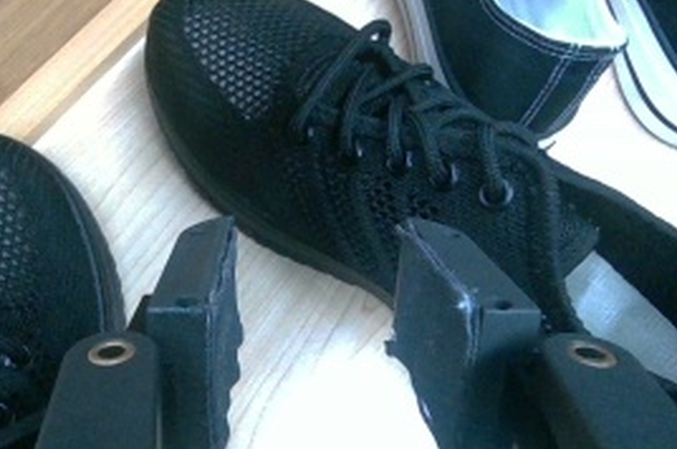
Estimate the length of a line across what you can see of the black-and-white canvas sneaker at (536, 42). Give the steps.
Real size ≈ 8.8 cm
Endpoints: (415, 42), (622, 42)
Apparent size = 622 − 415 = 207 px
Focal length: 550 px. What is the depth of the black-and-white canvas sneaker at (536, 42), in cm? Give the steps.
Distance = focal length × real size / apparent size = 550 × 8.8 / 207 = 23.4 cm
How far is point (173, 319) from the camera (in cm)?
7.7
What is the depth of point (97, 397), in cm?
6.5
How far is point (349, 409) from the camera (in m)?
0.232
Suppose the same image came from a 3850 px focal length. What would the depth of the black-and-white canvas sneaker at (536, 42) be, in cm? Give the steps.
Distance = focal length × real size / apparent size = 3850 × 8.8 / 207 = 163.7 cm
